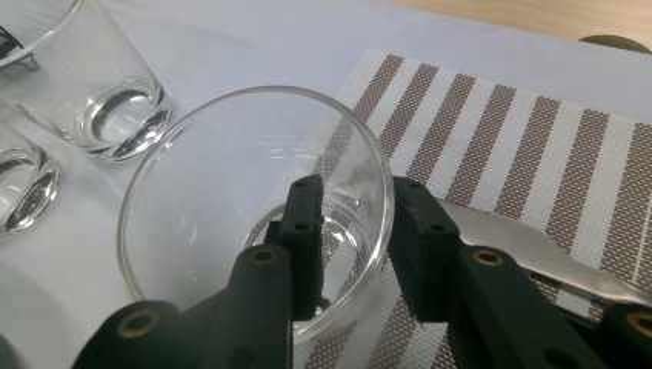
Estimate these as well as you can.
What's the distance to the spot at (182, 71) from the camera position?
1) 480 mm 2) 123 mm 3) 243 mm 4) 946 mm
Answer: 3) 243 mm
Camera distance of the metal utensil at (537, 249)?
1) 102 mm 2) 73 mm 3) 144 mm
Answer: 3) 144 mm
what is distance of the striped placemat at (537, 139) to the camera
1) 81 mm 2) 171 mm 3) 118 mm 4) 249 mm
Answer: 2) 171 mm
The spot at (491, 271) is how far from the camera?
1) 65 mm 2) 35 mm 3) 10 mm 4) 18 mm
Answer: 1) 65 mm
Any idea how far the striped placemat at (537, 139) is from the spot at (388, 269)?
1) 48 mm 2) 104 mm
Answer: 2) 104 mm
